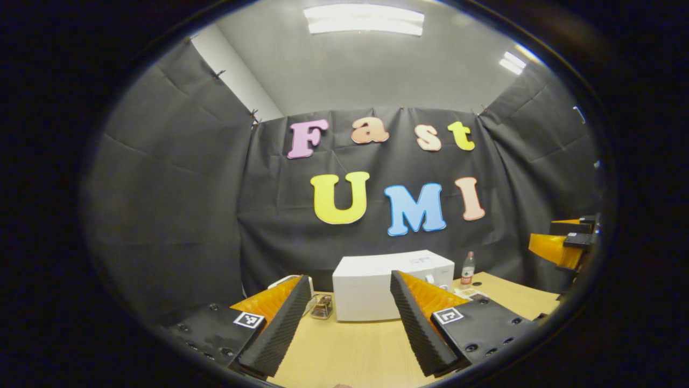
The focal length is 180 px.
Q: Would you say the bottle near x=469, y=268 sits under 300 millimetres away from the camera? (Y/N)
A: N
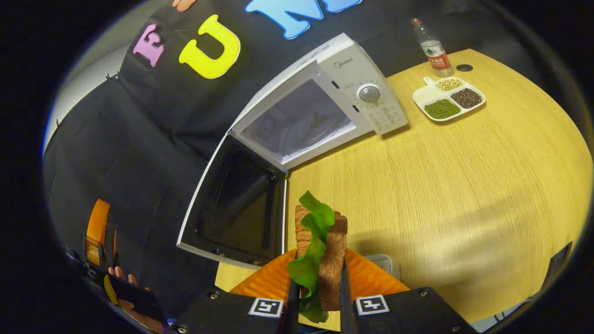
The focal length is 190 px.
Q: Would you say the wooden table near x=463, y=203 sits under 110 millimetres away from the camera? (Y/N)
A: N
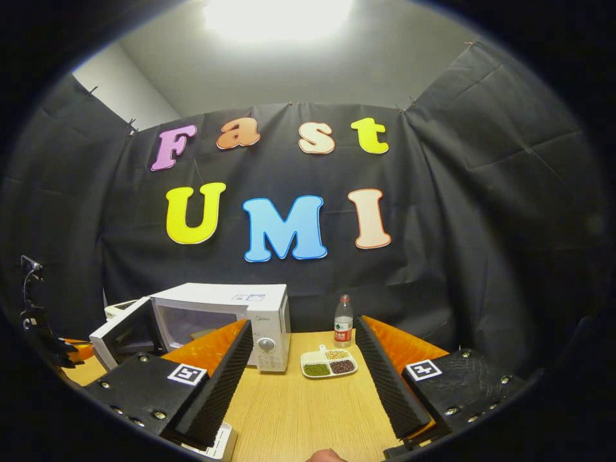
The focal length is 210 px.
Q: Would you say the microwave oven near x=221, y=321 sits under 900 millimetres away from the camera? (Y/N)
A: Y
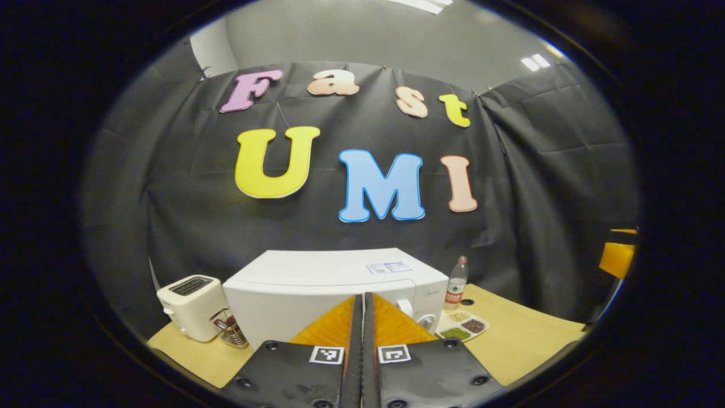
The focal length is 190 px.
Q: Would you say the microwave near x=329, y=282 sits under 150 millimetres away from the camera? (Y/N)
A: N
